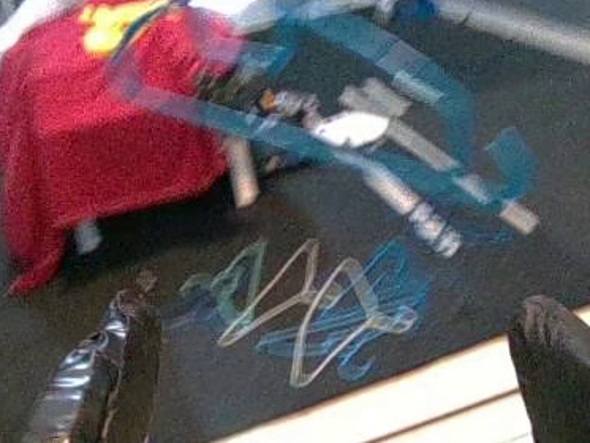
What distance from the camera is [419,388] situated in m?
1.134

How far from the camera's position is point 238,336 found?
1.303m

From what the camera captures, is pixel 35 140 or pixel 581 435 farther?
pixel 35 140

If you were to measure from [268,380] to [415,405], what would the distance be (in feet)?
0.890

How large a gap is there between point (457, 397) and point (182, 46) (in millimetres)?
935

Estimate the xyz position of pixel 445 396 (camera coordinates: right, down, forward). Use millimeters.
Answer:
(260, 304, 1114)

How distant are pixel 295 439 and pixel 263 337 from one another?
0.871ft

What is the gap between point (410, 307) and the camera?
1322mm

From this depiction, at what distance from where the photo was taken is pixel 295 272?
4.805 feet

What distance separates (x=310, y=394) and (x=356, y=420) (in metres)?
0.100

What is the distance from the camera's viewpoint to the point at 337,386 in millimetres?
1158

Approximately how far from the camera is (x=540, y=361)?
0.094m

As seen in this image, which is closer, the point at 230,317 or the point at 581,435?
the point at 581,435

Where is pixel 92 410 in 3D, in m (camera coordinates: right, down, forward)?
(-0.025, 0.023, 0.076)

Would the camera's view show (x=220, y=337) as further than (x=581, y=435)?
Yes

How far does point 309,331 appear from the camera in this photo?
129.3 cm

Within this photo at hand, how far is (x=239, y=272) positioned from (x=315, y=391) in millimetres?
420

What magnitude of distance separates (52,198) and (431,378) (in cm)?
86.0

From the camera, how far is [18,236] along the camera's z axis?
4.939ft

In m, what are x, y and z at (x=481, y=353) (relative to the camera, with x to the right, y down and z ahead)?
(0.344, 0.245, 1.193)

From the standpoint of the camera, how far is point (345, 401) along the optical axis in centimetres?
112.8
